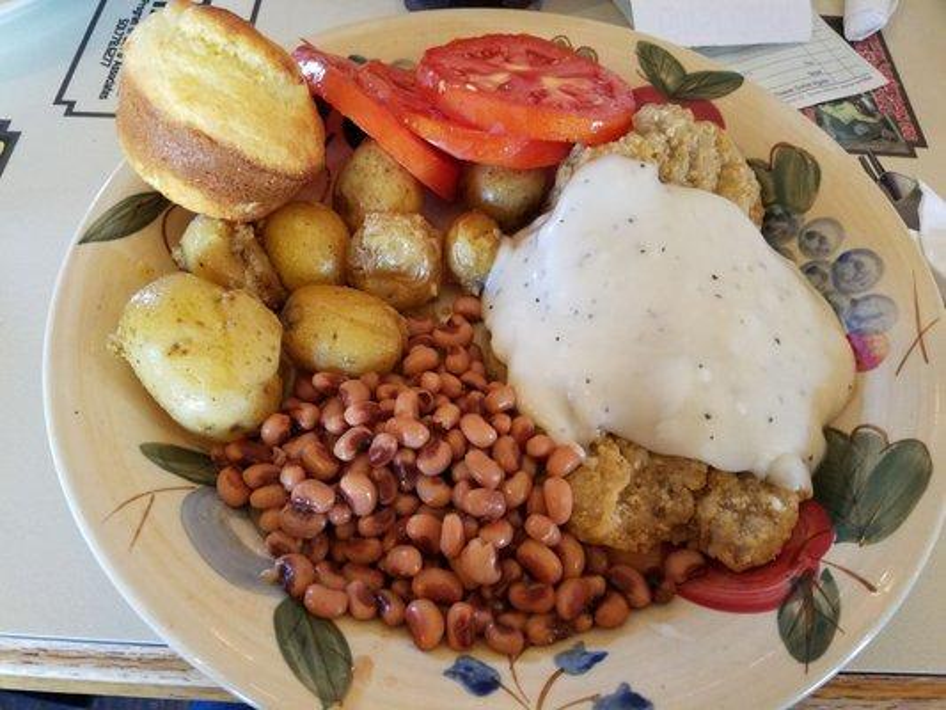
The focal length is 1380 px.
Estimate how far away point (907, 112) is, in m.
0.568
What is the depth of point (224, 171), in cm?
42.2
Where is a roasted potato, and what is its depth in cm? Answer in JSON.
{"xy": [203, 354], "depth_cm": 40.0}
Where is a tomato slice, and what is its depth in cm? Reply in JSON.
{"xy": [528, 89], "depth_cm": 45.9}
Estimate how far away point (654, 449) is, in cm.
42.0
